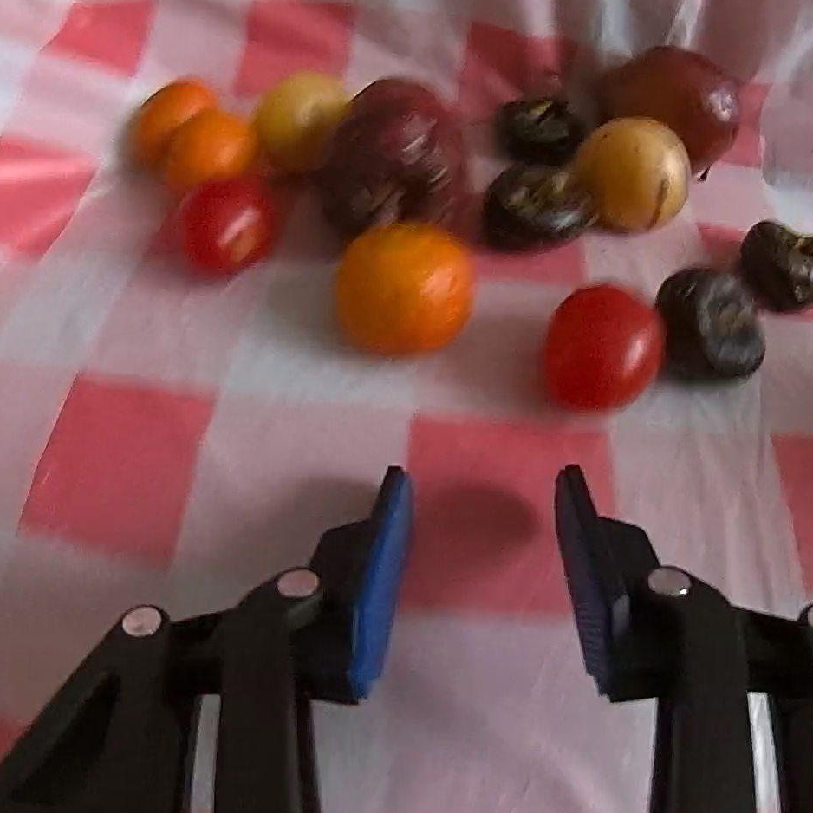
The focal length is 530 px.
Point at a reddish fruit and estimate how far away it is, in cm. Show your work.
Pixel: (607, 339)
Edge pixels: (604, 284), (604, 408)
Apparent size = 408 - 284 = 124 px
True size ≈ 3.4 cm
Distance = focal length × true size / apparent size = 530 × 3.4 / 124 = 14.5 cm
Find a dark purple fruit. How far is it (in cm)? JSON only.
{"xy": [707, 311], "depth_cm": 15.3}
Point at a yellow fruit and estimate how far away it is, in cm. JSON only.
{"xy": [635, 166], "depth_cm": 18.7}
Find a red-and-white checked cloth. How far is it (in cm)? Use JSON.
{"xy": [48, 432], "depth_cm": 12.5}
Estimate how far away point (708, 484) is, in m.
0.14
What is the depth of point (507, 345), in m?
0.17
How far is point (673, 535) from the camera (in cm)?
13.3
